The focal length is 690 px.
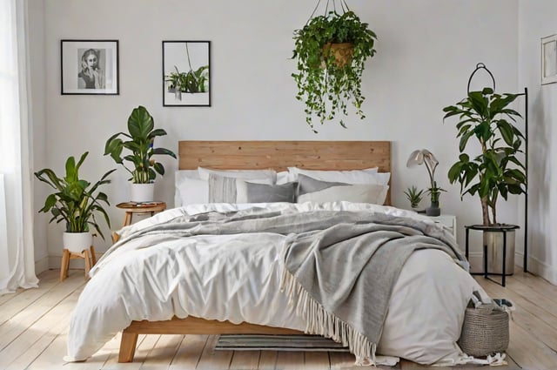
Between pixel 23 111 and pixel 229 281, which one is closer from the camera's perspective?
pixel 229 281

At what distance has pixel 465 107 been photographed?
591 cm

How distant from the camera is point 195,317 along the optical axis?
356cm

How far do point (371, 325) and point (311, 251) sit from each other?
492 mm

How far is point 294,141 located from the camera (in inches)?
242

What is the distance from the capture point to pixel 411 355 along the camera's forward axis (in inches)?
136

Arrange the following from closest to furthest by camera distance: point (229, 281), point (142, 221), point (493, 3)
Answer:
point (229, 281) → point (142, 221) → point (493, 3)

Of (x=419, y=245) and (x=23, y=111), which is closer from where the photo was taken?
(x=419, y=245)

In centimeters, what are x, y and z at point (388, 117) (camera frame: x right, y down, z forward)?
(98, -60, 615)

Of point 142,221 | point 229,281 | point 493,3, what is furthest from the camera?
point 493,3

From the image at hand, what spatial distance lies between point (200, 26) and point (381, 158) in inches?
78.1

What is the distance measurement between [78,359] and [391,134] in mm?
3573

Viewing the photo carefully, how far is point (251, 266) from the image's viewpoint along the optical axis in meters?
3.54

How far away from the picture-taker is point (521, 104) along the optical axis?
6074 millimetres

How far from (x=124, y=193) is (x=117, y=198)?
0.24 feet

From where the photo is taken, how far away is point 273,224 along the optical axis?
413cm

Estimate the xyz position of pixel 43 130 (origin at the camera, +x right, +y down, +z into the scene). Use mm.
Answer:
(-2092, -489, 6172)

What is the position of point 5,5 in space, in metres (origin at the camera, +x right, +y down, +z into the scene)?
(-2.06, -1.35, 5.23)

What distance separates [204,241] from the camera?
3.81m

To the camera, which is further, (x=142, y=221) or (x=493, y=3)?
(x=493, y=3)

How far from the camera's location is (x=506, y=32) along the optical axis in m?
6.13

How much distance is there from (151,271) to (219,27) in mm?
3175

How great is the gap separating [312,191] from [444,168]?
136 cm
